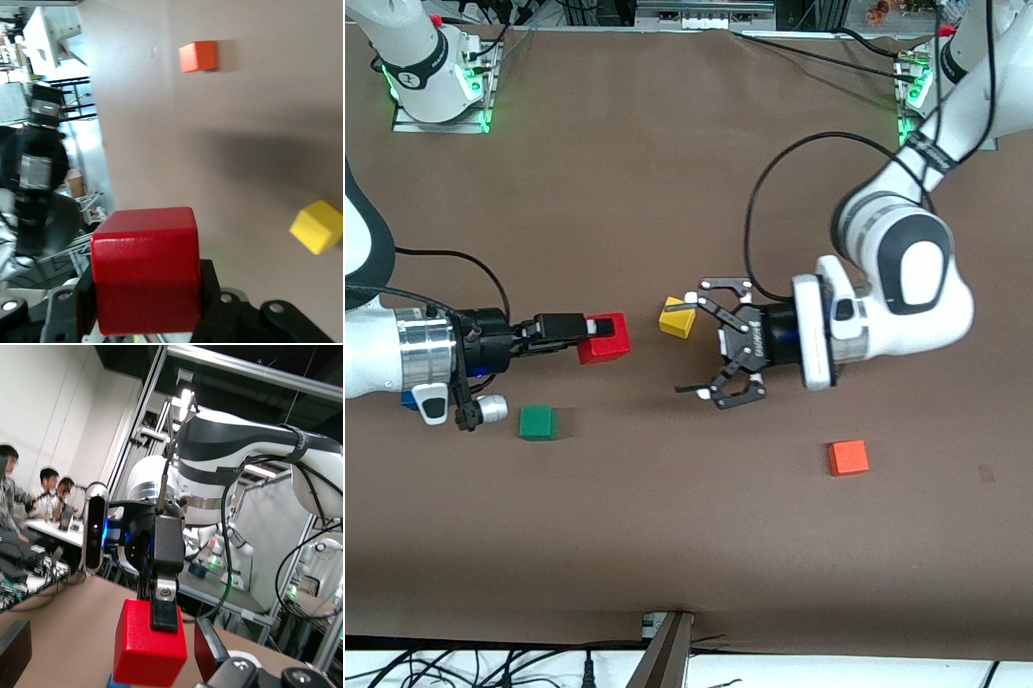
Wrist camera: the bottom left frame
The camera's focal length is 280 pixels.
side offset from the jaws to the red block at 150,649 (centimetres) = 3 to the right
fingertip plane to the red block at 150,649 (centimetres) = 9
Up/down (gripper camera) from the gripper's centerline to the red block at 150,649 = down
